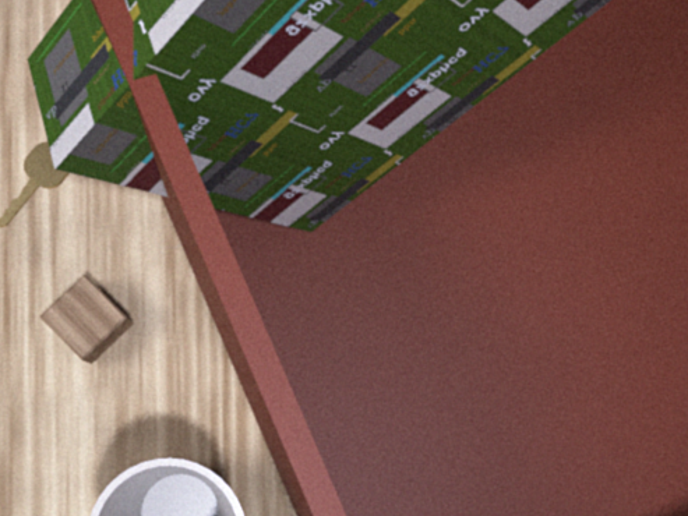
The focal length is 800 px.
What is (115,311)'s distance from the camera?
1.352 feet

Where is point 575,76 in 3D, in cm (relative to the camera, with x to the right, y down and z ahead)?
(13.9, -10.9, 50.9)

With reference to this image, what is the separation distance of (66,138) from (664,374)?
0.357 meters

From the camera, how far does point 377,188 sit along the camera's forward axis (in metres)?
0.477

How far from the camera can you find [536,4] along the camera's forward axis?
0.346 m

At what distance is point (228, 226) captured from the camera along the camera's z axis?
1.508 feet

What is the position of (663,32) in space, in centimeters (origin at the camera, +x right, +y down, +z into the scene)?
(19.4, -13.7, 52.3)

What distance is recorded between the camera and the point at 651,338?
483mm

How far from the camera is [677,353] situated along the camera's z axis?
19.02 inches

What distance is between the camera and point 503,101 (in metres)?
0.499

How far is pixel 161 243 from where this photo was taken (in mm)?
455
